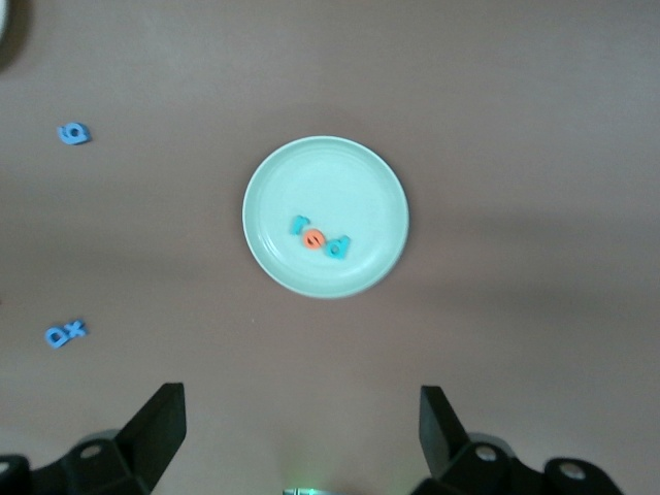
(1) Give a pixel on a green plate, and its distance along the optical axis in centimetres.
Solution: (278, 187), 48.8 centimeters
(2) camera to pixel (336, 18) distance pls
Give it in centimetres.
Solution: 43.5
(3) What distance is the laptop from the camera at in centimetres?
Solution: no laptop in this image
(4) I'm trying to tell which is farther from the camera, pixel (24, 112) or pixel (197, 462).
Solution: pixel (197, 462)
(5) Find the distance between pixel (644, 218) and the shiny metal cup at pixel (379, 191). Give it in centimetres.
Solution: shiny metal cup not found
